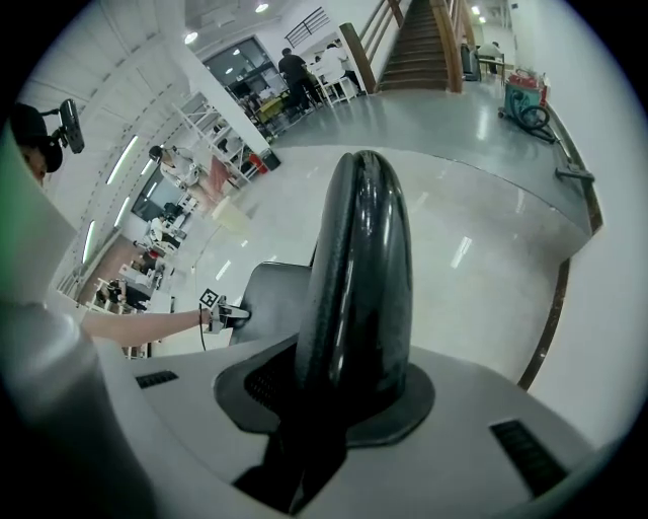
Q: Point 319,139 is how far from the camera?
A: 4.6 ft
Q: Where along the depth axis is point 330,138, counting from the camera?
A: 4.3 ft
Q: Point 319,139 and the seat near 271,296: distance?
A: 5.5 ft
Q: Depth ordering question: point 275,246 in front of the seat near 271,296 relative to the camera? Yes or no?
A: No
Q: Please tell me the depth of point 318,219 as seen from the camera.
A: 4.0 ft
